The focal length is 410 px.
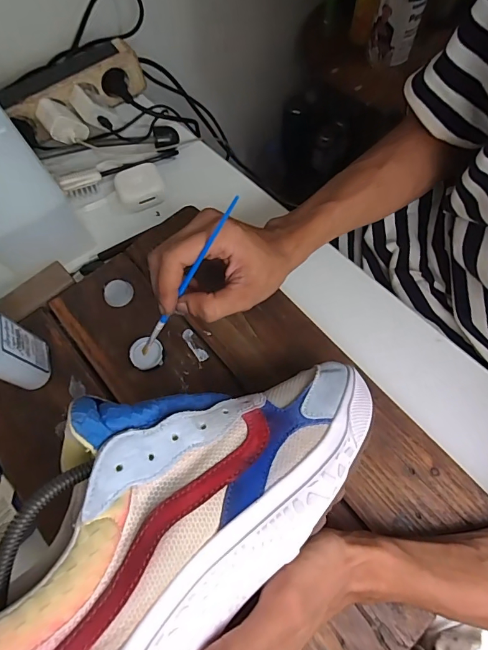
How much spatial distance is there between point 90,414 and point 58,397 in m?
0.189

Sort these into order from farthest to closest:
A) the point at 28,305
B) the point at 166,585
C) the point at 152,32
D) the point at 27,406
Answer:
the point at 152,32 → the point at 28,305 → the point at 27,406 → the point at 166,585

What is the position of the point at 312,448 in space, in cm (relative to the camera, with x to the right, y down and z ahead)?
(4.2, 7.4, 24.8)

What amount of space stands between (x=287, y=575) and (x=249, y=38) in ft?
3.509

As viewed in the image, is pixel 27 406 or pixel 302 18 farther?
pixel 302 18

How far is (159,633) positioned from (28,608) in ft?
0.192

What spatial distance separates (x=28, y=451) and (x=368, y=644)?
0.998 ft

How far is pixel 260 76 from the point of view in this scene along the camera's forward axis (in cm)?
101.0

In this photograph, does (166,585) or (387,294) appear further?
(387,294)

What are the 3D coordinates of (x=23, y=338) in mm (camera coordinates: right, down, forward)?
(-183, 10, 356)

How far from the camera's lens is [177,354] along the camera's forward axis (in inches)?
15.19

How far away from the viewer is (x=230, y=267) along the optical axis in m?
0.328

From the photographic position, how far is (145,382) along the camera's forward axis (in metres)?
0.378

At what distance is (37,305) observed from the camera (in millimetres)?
416

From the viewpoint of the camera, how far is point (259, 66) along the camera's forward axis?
99.2cm

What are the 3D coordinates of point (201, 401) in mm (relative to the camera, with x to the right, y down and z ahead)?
(-25, 47, 259)

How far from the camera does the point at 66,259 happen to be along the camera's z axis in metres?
0.469

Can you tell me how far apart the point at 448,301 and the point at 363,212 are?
0.441 feet

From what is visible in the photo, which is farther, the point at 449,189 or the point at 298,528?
the point at 449,189

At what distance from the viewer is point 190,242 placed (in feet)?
0.993

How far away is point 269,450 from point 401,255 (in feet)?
1.044

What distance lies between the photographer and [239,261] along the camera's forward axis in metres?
0.322

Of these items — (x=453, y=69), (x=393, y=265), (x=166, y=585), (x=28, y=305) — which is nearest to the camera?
(x=166, y=585)
